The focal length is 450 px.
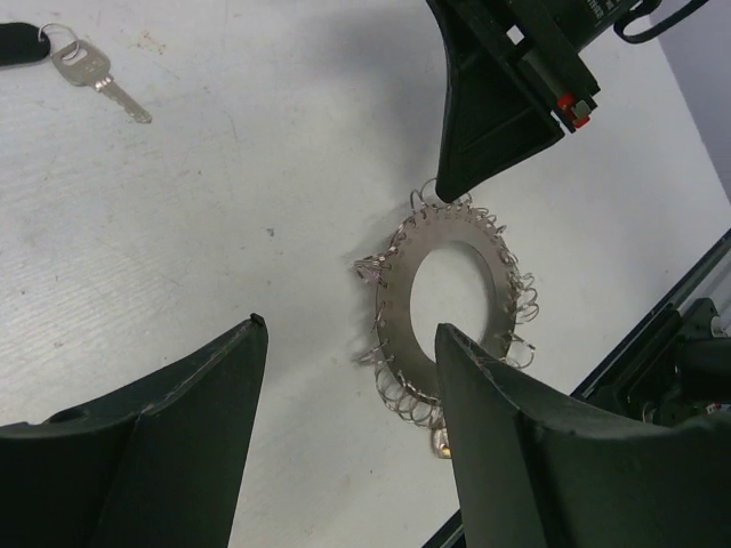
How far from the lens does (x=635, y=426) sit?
0.07 meters

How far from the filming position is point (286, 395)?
26.0 centimetres

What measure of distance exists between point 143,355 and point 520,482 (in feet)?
0.70

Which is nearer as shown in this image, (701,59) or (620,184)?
(620,184)

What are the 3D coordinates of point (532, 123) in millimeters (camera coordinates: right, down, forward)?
(91, -83, 239)

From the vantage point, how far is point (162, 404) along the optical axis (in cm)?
8.0

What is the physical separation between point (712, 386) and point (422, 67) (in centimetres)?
38.0

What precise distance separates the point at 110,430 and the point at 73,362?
0.607 ft

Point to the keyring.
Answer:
(396, 291)

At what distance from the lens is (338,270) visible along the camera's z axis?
0.951ft

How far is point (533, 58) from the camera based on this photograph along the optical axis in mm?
209

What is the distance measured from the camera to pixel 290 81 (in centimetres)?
29.7

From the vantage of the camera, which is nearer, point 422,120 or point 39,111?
point 39,111

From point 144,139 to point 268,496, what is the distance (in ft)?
0.69

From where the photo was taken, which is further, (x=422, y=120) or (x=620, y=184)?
(x=620, y=184)

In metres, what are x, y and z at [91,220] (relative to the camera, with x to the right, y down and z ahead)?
(-0.139, -0.030, 0.228)

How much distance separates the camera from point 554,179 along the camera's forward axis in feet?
1.34

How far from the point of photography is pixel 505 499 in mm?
75
